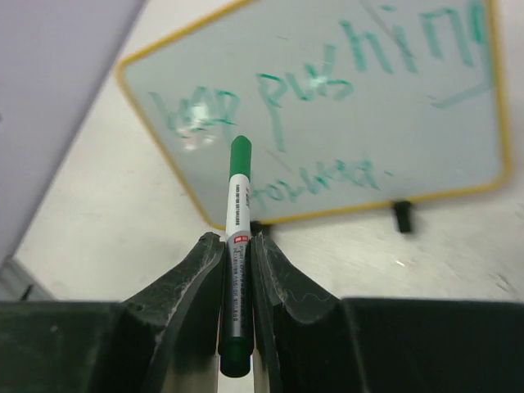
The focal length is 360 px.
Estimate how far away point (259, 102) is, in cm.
30.7
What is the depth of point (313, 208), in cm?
36.0
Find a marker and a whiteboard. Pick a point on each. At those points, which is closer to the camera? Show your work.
Marker: at (235, 347), depth ≈ 10.3 cm
Whiteboard: at (354, 82), depth ≈ 27.2 cm
Depths: 10.3 < 27.2
Closer: marker
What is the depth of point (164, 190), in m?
0.534
